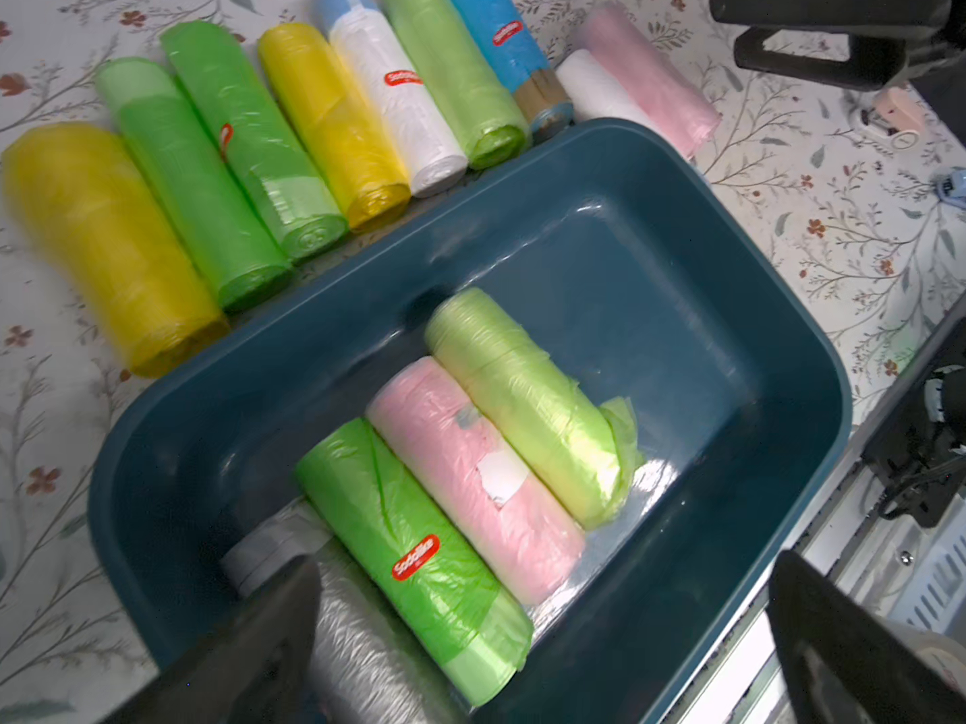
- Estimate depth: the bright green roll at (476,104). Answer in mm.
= 306
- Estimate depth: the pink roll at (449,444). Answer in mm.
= 233
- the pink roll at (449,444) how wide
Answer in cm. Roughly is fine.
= 4
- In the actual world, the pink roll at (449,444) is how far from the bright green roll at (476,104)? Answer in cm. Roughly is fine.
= 21
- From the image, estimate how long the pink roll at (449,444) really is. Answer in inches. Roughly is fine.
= 5
